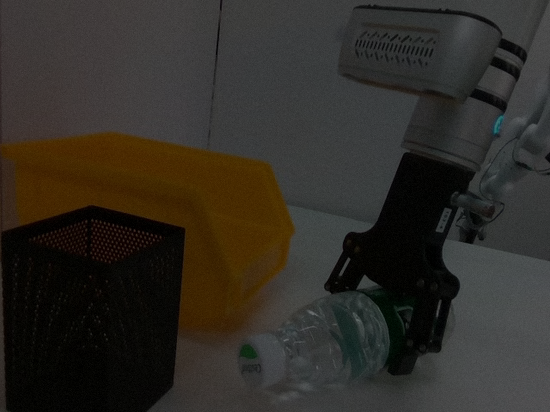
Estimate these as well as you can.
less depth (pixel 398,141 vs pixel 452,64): pixel 452,64
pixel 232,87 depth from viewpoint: 815 mm
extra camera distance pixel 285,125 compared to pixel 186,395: 464 mm
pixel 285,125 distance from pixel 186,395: 531 mm
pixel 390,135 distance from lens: 751 mm
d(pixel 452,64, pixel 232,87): 546 mm
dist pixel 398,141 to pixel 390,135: 16 mm
